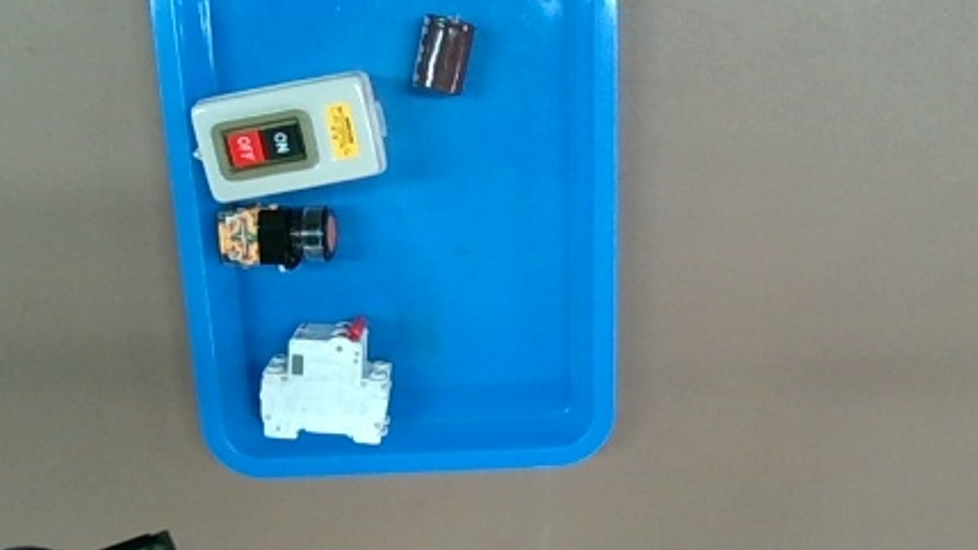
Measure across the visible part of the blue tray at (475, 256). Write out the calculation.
Real size: about 25.9 cm
Edge pixels: (176, 203), (614, 194)
Size in pixels = sqrt((614 - 176)^2 + (203 - 194)^2) = 438 px
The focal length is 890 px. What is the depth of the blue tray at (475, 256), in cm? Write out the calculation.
Distance from the camera = focal length * real size / size in pixels = 890 * 25.9 / 438 = 52.6 cm
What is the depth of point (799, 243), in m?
0.57
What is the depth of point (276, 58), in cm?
53.0
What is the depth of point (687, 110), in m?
0.55
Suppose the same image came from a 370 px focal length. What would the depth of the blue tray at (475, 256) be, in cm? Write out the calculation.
Distance from the camera = focal length * real size / size in pixels = 370 * 25.9 / 438 = 21.9 cm
